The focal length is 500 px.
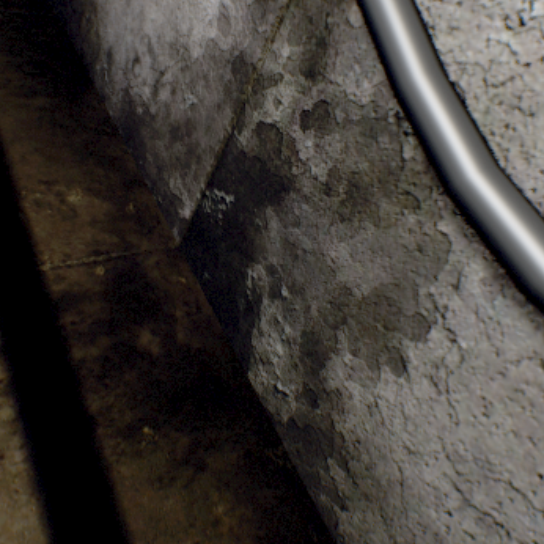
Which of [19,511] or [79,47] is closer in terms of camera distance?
[19,511]

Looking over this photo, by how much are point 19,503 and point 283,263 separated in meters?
0.64

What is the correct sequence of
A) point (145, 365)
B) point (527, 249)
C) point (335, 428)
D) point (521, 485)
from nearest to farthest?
point (527, 249), point (521, 485), point (335, 428), point (145, 365)

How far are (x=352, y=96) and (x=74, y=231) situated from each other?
817 mm

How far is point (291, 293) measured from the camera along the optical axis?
1061mm

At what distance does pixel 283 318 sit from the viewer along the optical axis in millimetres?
1098

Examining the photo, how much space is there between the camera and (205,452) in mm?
1100

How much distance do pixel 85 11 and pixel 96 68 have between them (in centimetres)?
22

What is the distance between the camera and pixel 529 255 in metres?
0.57

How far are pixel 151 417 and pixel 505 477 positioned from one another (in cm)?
65

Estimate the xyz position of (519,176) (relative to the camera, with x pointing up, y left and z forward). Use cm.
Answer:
(13, -31, 66)

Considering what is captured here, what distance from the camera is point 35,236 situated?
1.21 meters

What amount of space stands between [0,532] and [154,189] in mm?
907

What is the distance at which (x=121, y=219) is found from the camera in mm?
1370

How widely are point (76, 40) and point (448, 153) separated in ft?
5.51

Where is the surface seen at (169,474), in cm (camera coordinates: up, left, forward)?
(-39, 21, 104)

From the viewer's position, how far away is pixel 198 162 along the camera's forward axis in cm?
124

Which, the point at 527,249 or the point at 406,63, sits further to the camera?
the point at 406,63

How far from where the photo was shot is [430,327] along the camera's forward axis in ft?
2.69

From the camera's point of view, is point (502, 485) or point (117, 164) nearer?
point (502, 485)

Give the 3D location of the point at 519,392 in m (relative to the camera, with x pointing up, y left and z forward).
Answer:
(-0.15, -0.32, 0.74)

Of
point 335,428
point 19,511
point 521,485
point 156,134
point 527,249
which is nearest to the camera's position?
point 527,249

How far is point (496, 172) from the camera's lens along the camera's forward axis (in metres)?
0.59
